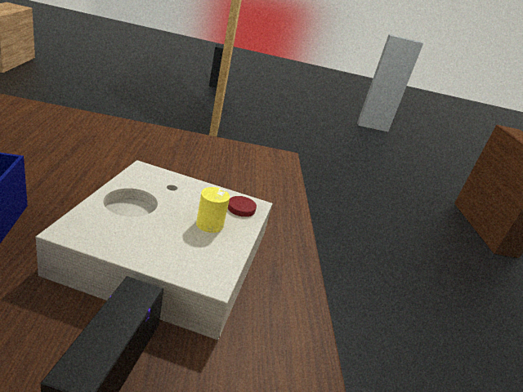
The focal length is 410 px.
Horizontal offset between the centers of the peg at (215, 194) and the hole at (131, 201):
85 mm
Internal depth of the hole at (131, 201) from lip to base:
14 mm
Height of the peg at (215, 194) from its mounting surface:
36 mm
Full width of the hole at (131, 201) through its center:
54 mm
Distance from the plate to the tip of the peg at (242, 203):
7 mm
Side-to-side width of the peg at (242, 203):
32 mm
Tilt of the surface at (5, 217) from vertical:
0°
